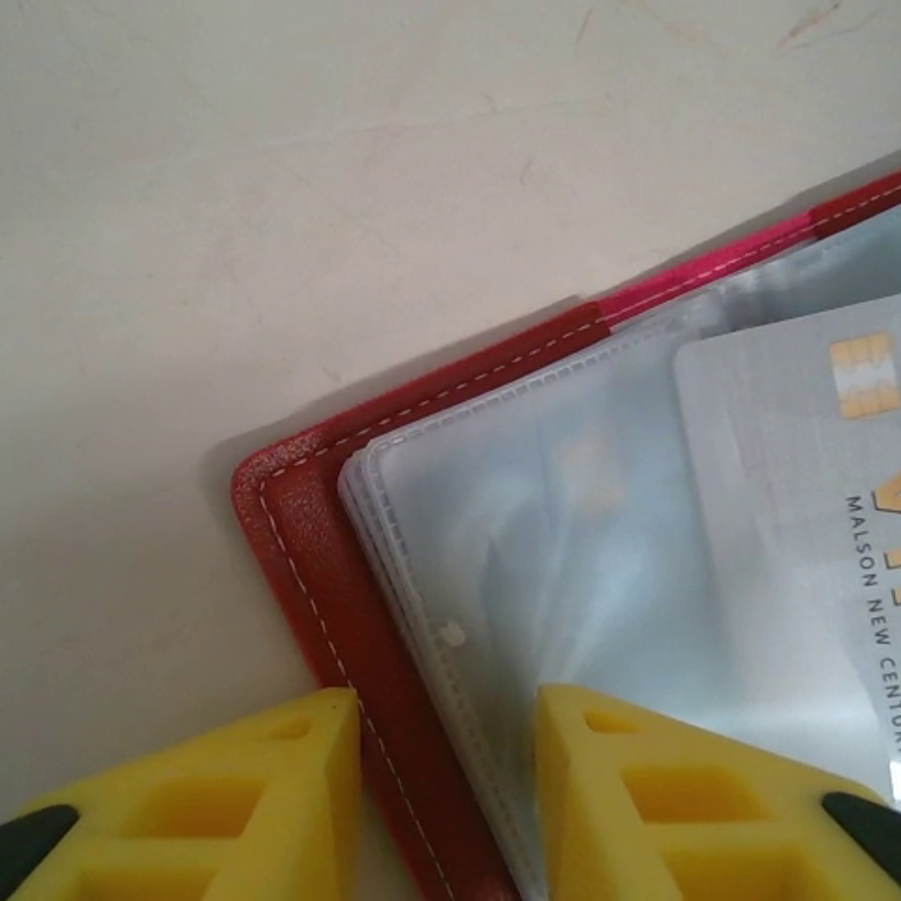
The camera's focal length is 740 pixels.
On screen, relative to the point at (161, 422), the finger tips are lower.
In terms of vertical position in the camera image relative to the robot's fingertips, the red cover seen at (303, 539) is further up.
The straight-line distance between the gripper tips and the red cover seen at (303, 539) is 1 in.
